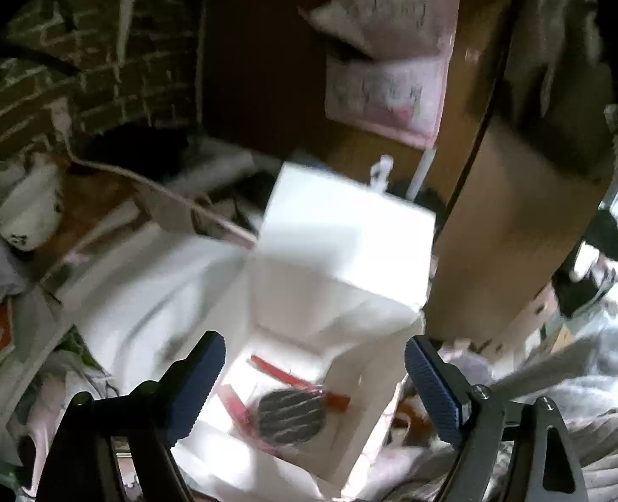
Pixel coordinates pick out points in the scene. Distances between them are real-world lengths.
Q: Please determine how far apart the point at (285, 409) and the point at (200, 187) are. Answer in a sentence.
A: As the crow flies, the point at (285, 409) to the point at (200, 187) is 34.1 centimetres.
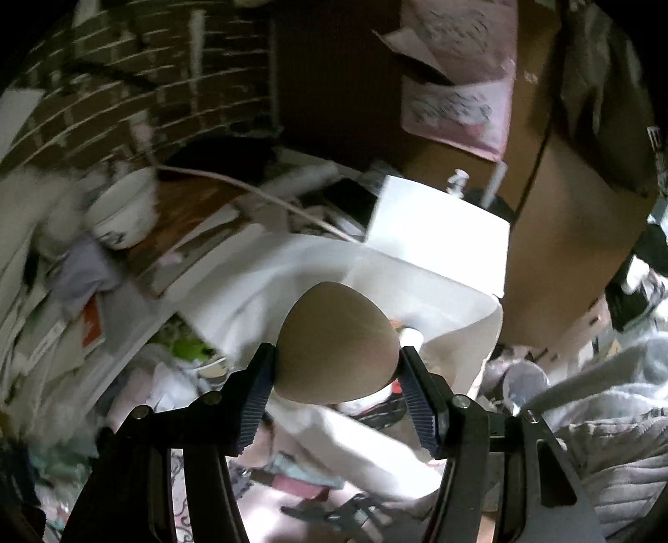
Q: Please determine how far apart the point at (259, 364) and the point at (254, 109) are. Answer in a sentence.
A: As the crow flies, the point at (259, 364) to the point at (254, 109) is 69.6 centimetres.
